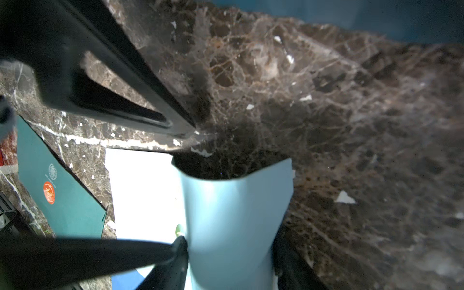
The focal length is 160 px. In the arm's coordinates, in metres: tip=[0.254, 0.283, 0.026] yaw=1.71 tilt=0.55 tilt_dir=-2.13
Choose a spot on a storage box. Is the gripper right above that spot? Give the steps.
Storage box: at (376, 15)
Going straight down, the gripper lands at: (239, 228)
Gap right in the picture ≈ 0.060 m
Gap up in the picture ≈ 0.106 m
Picture right, in the arm's axes = (cos(yaw), sin(yaw)) = (cos(1.71), sin(1.71)) = (-0.139, 0.990)
Picture up, in the arm's axes = (-sin(yaw), cos(yaw)) = (-0.990, -0.139)
Move = gap right · picture right + gap up · picture up = 0.060 · (-0.139, 0.990) + 0.106 · (-0.990, -0.139) = (-0.113, 0.045) m
Target = tip + move = (0.254, 0.283) + (-0.113, 0.045) = (0.141, 0.328) m
Length of the move = √((-0.113)² + 0.045²) = 0.122 m
Lined up (within 0.02 m)? 0.122 ≥ 0.02, so no
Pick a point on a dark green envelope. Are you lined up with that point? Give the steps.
Dark green envelope: at (62, 196)
Going straight down, the gripper lands at: (239, 228)
Gap right in the picture ≈ -0.244 m
Gap up in the picture ≈ -0.021 m (measured in the arm's xy plane; from this camera angle, the point appears above the landing spot)
Picture right, in the arm's axes = (cos(yaw), sin(yaw)) = (cos(1.71), sin(1.71)) = (-0.139, 0.990)
Picture up, in the arm's axes = (-sin(yaw), cos(yaw)) = (-0.990, -0.139)
Move = gap right · picture right + gap up · picture up = -0.244 · (-0.139, 0.990) + (-0.021) · (-0.990, -0.139) = (0.055, -0.239) m
Target = tip + move = (0.254, 0.283) + (0.055, -0.239) = (0.309, 0.044) m
Length of the move = √(0.055² + (-0.239)²) = 0.245 m
Lined up (within 0.02 m)? 0.245 ≥ 0.02, so no
